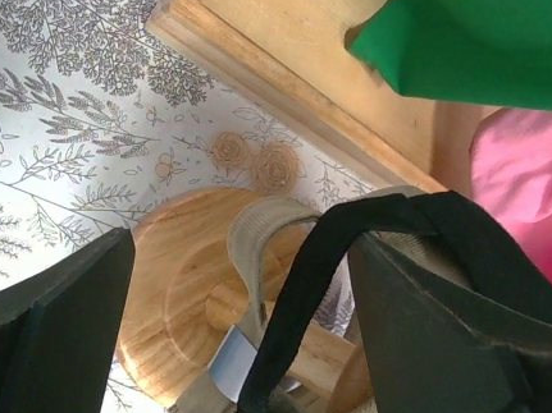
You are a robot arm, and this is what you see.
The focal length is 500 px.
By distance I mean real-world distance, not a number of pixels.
A straight line from the spot at pixel (482,243) to the spot at pixel (158,284) would be 0.202m long.
Ranking the spot at pixel (71,412) and the spot at pixel (310,114) by depth, the farther comes out as the spot at pixel (310,114).
The segment joining the spot at pixel (277,95) and the spot at pixel (310,114) has a length of 0.027m.
In terms of distance to the camera, between the spot at pixel (51,157) and the spot at pixel (482,243) the larger belongs to the spot at pixel (51,157).
